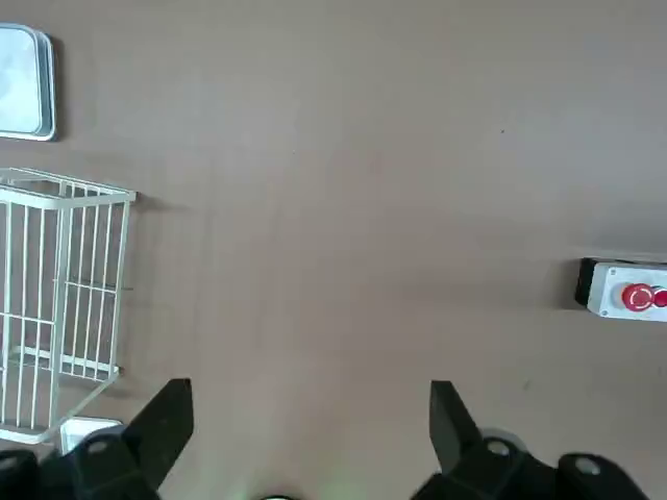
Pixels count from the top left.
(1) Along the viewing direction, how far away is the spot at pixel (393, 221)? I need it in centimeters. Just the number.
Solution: 61
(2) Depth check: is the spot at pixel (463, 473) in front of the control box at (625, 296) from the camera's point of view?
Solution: yep
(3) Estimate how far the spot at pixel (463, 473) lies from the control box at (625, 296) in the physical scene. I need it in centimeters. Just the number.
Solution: 57
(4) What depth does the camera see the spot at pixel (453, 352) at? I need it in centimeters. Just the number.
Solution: 64
